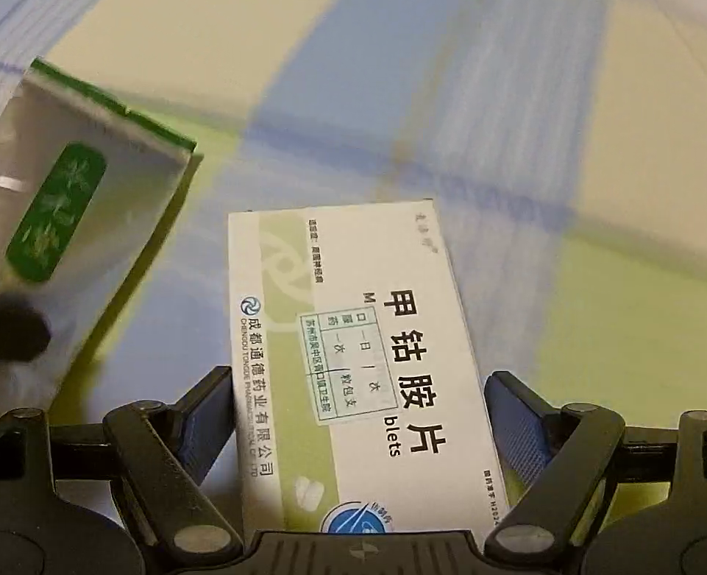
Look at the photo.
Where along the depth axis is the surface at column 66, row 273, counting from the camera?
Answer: Approx. 17.4 centimetres
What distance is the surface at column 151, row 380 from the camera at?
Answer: Approx. 18.2 centimetres
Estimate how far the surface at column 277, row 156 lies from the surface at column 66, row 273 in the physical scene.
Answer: Approx. 9.8 centimetres
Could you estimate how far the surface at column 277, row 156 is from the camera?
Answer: Approx. 22.3 centimetres
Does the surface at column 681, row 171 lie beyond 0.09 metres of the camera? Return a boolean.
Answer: True
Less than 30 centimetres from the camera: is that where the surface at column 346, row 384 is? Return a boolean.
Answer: True
